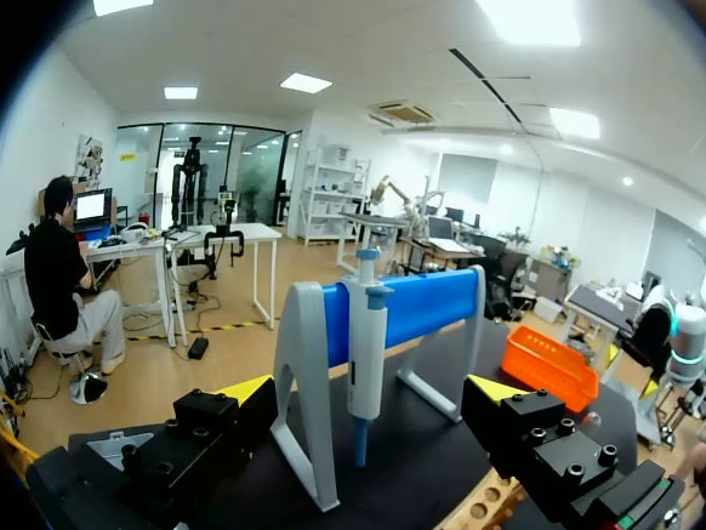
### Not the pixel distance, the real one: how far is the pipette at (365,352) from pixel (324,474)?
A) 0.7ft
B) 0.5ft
B)

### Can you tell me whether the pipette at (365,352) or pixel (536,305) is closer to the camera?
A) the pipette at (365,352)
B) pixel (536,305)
A)

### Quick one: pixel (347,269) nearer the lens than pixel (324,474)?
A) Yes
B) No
B)

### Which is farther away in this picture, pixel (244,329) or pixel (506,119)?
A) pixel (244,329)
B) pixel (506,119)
B)

